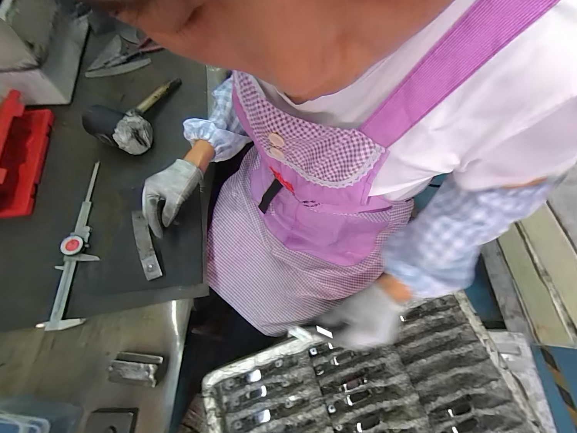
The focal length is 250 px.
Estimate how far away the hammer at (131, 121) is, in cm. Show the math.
Edge pixels: (81, 117), (180, 85)
True span across the line of sight ≈ 23.2 cm
Span in the image = √((180 - 81)² + (117 - 85)²) = 104 px
Depth = focal length × true span / span in the image = 250 × 23.2 / 104 = 55.8 cm
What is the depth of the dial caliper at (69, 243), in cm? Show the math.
Edge pixels: (99, 161), (47, 331)
True span across the line of sight ≈ 33.5 cm
Span in the image = √((99 - 47)² + (331 - 161)²) = 178 px
Depth = focal length × true span / span in the image = 250 × 33.5 / 178 = 47.1 cm
